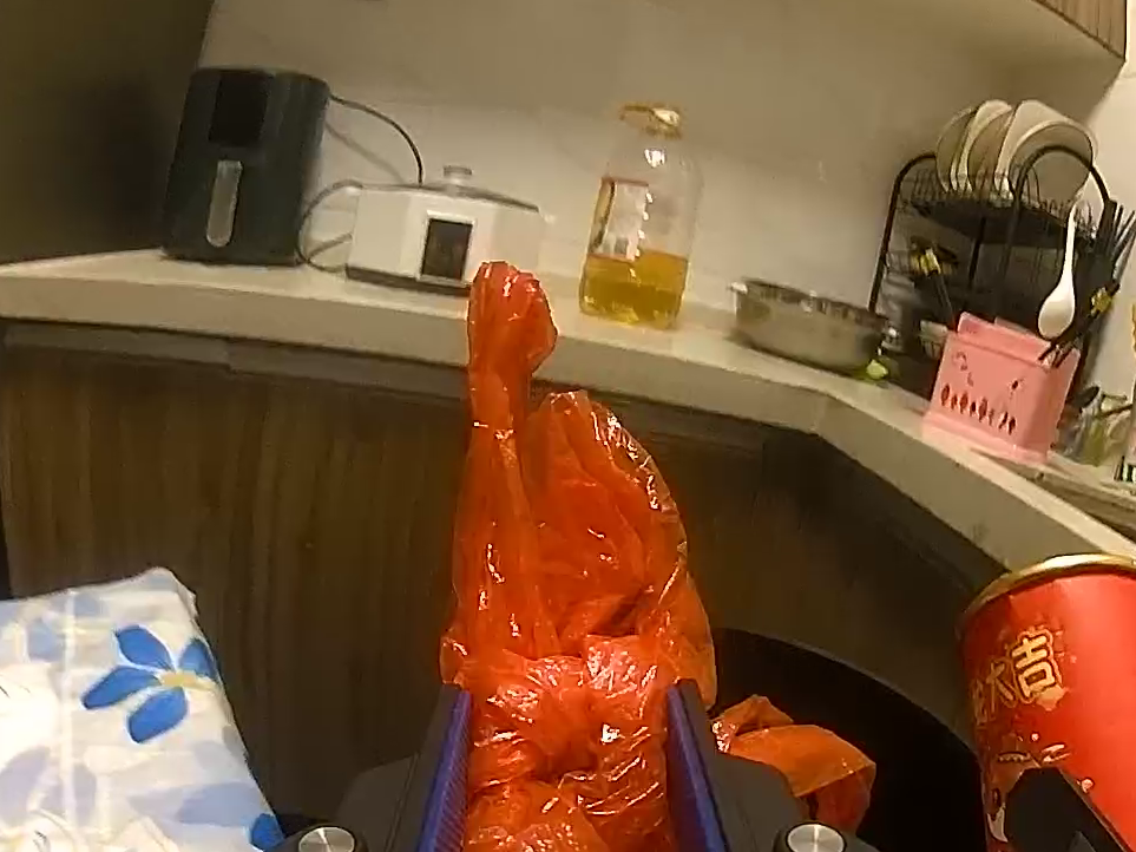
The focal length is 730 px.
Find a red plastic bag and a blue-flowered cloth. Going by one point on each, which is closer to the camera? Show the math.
Red plastic bag: at (576, 624), depth ≈ 13.5 cm
Blue-flowered cloth: at (104, 762), depth ≈ 27.2 cm
Depths: 13.5 < 27.2
Closer to the camera: red plastic bag
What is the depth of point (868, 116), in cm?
113.4
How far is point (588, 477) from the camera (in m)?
0.14
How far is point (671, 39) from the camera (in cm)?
106.3
